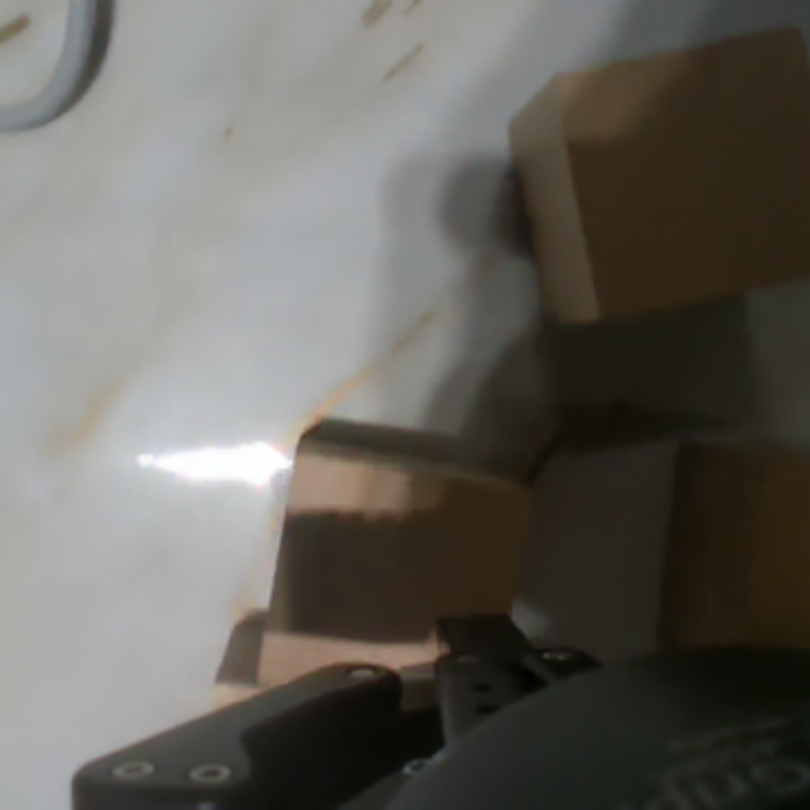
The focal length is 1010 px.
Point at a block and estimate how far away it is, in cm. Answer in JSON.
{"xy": [671, 154], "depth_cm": 23.8}
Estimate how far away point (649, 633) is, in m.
0.305
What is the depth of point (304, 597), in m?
0.249
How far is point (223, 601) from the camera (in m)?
0.308
